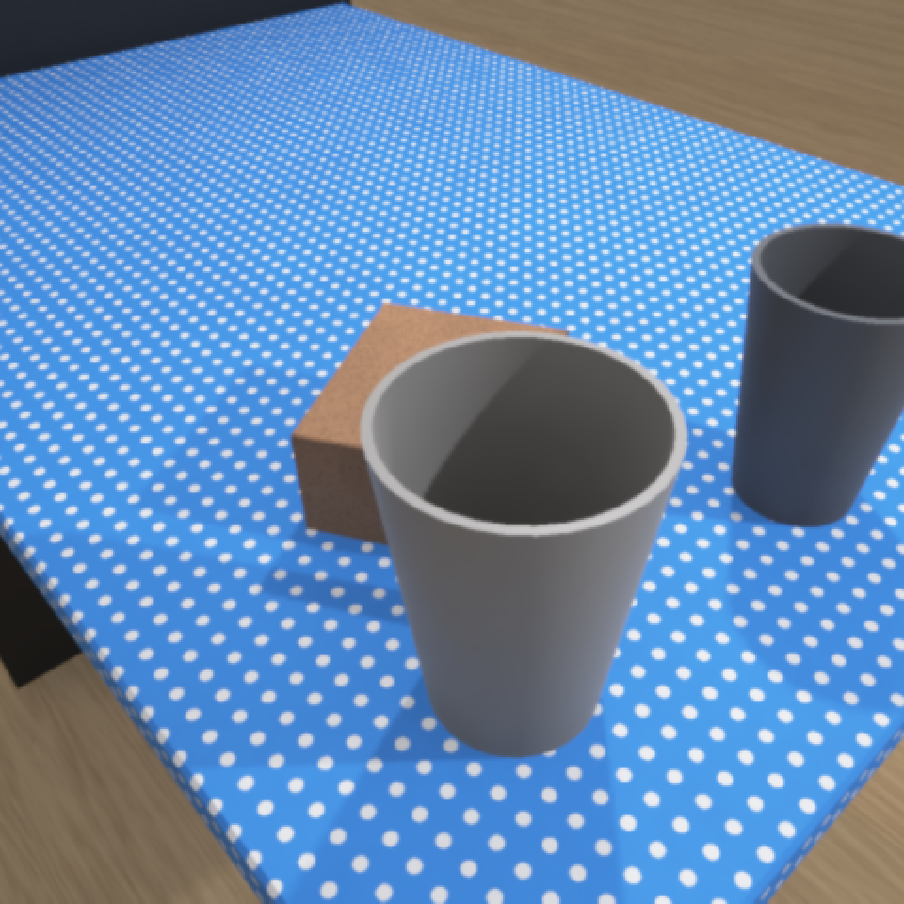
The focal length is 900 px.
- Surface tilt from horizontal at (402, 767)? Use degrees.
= 0
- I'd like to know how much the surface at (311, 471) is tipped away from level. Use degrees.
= 90
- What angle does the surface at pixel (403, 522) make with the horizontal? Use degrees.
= 83
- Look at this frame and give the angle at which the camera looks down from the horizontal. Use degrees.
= 40
